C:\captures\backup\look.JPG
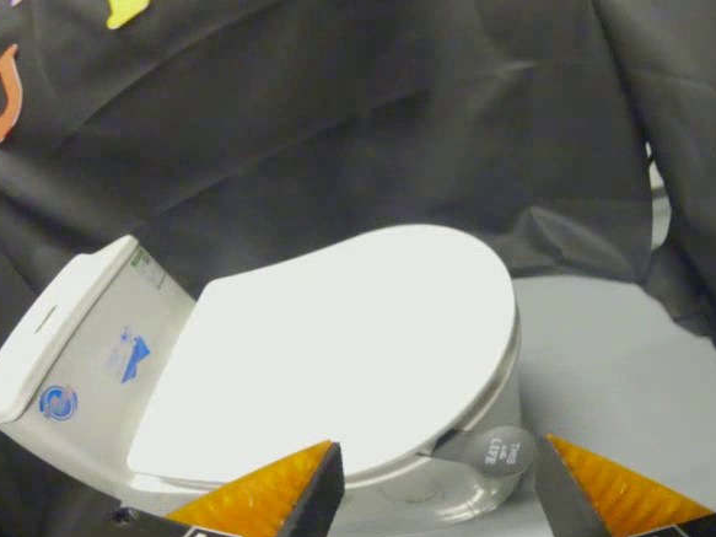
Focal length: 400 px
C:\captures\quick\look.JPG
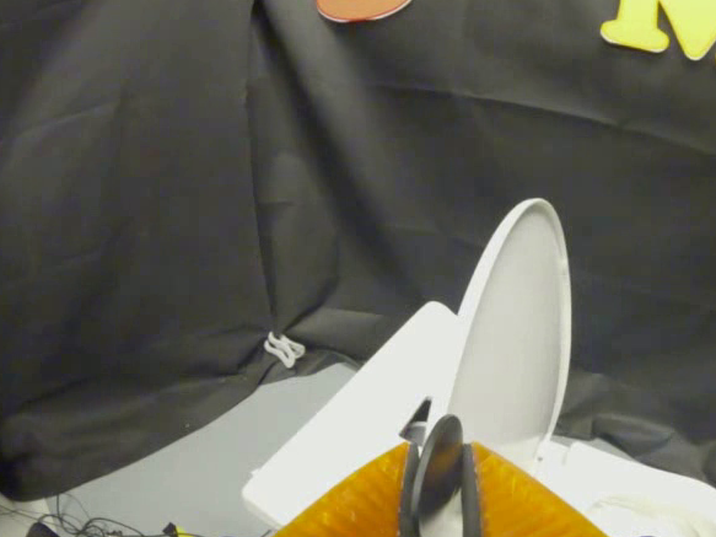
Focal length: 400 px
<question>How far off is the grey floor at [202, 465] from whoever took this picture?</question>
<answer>75.8 cm.</answer>
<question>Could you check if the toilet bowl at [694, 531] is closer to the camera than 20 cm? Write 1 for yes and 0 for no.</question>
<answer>0</answer>
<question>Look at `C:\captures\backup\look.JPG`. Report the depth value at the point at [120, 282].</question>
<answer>51.9 cm.</answer>
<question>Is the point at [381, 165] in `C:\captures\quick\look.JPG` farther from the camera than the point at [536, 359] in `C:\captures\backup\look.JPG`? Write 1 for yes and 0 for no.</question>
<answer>1</answer>
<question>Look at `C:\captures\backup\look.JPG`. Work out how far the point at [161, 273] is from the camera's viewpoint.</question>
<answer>61.5 cm.</answer>
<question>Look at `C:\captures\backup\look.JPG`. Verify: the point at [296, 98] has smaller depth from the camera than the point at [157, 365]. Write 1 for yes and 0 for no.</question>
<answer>0</answer>
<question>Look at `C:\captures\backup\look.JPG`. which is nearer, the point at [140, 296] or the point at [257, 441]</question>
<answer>The point at [257, 441].</answer>
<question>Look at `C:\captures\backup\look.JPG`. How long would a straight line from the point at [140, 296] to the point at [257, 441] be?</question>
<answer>36.1 cm.</answer>
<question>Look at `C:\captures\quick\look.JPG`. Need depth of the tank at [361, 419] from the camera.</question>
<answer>34.3 cm.</answer>
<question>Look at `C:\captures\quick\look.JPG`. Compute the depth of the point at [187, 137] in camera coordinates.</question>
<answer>95.5 cm.</answer>
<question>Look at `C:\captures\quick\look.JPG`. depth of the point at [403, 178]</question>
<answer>101.7 cm.</answer>
